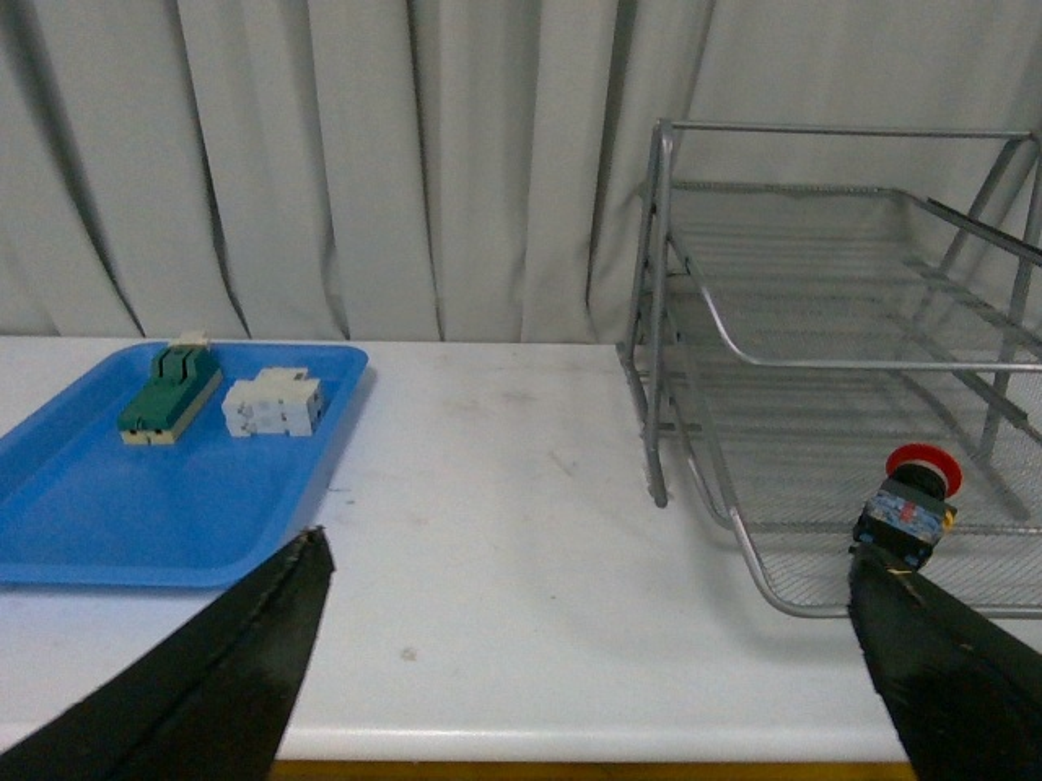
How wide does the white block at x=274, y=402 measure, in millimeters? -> Maybe 83 mm.
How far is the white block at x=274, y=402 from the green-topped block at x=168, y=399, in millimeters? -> The distance is about 101 mm.
